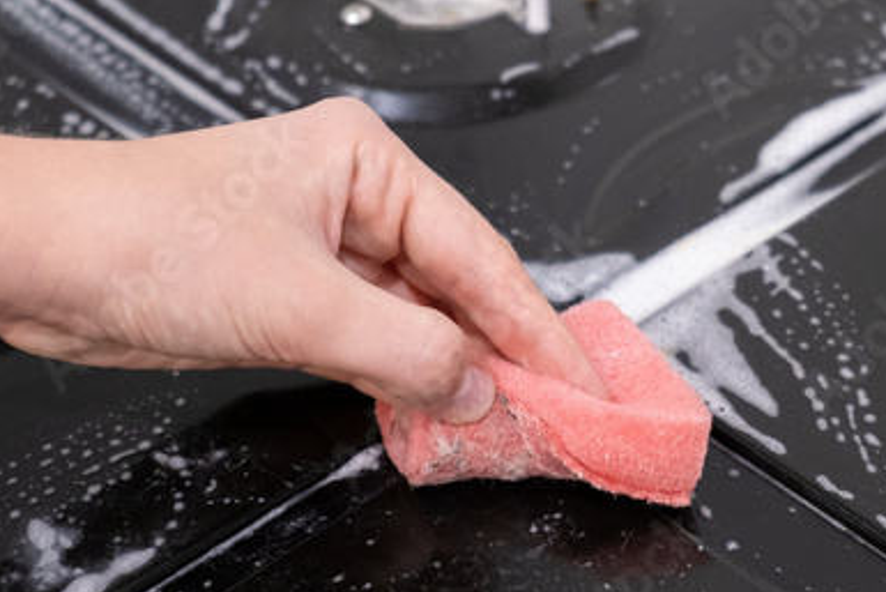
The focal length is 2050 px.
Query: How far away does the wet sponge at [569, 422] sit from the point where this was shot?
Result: approx. 21 in
